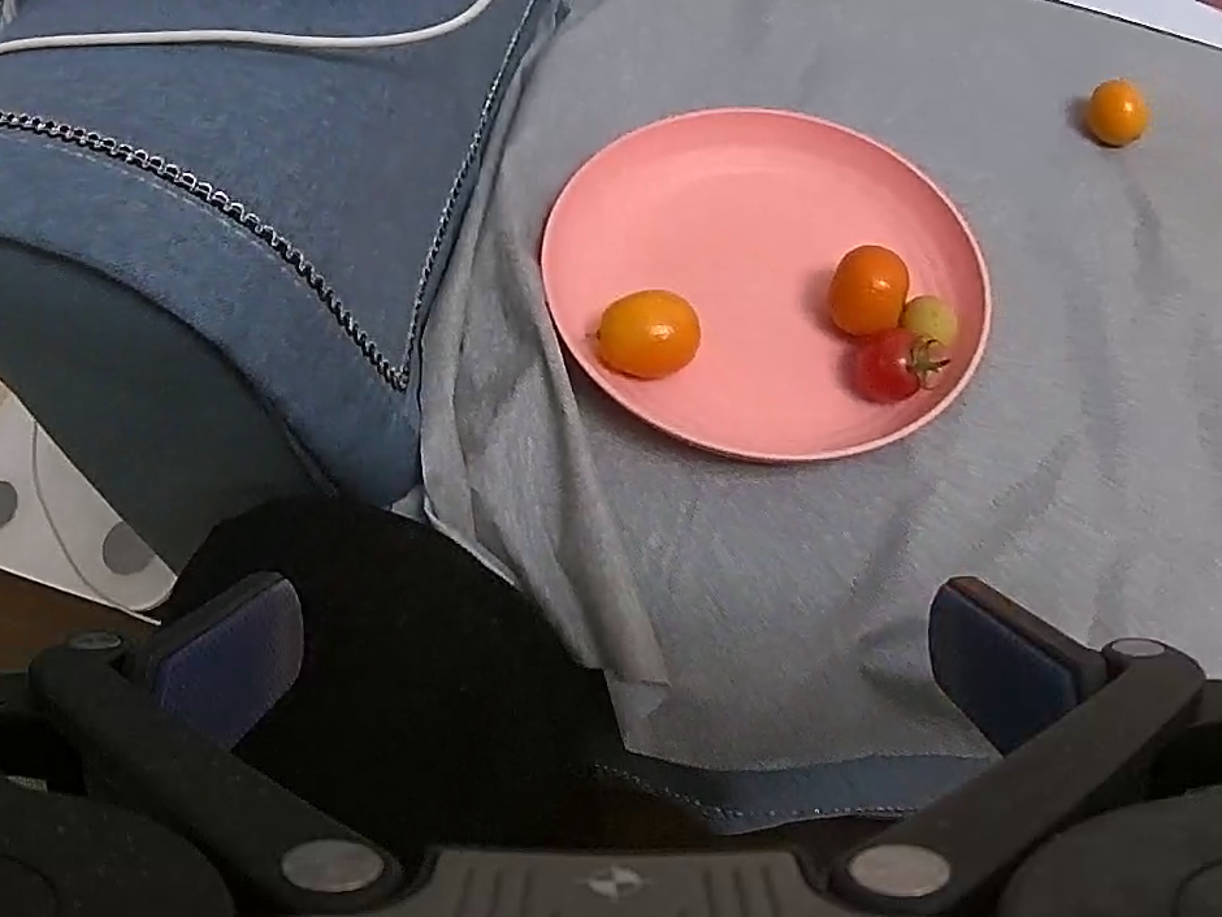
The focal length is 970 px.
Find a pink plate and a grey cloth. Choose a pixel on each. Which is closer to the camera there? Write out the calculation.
Pink plate: pixel (727, 185), depth ≈ 47.1 cm
Grey cloth: pixel (1104, 419), depth ≈ 40.6 cm
Compare the depths: 40.6 < 47.1
Answer: grey cloth
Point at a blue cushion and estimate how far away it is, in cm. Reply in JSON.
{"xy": [337, 159], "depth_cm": 31.7}
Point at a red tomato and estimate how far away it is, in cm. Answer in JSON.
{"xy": [896, 367], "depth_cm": 39.3}
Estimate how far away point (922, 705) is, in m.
0.345
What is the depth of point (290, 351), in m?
0.290
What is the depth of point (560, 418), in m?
0.382
